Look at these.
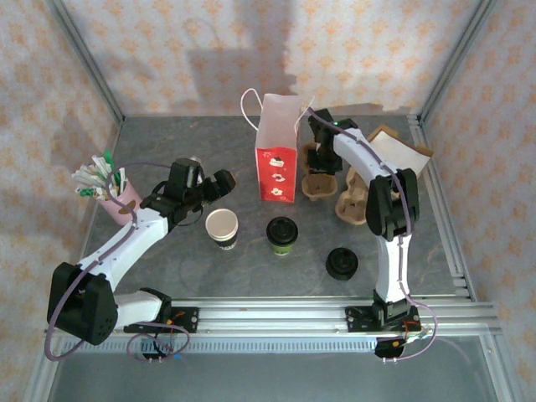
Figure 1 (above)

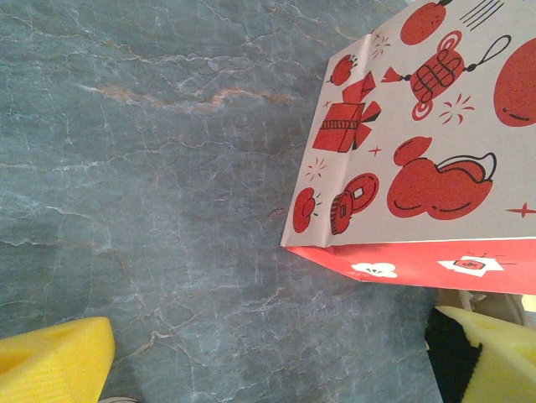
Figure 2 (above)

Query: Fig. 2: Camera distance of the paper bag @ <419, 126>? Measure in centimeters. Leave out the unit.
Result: 21.9
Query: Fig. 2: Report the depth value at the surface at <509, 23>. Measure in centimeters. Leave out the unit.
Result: 19.4
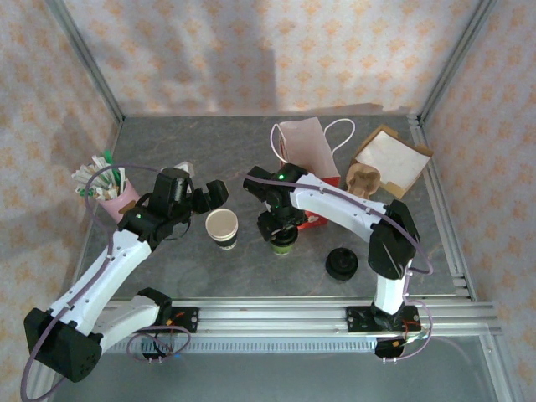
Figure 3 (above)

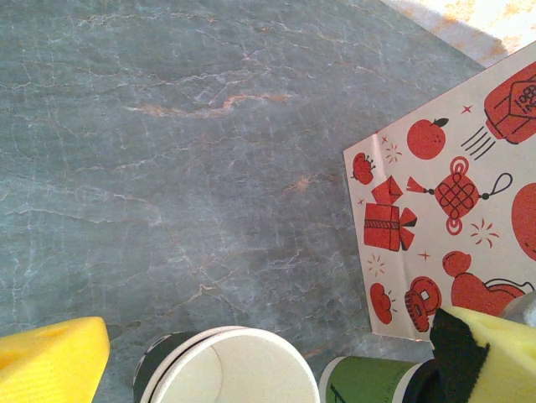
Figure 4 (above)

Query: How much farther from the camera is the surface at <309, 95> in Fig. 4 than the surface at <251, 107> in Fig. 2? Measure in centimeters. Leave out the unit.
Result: 11.1
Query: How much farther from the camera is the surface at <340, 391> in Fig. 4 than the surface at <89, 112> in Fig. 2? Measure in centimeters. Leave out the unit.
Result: 7.3
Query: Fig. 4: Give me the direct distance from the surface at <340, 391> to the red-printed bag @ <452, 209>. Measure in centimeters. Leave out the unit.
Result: 18.2
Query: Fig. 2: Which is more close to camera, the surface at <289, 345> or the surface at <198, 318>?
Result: surface at <198, 318>
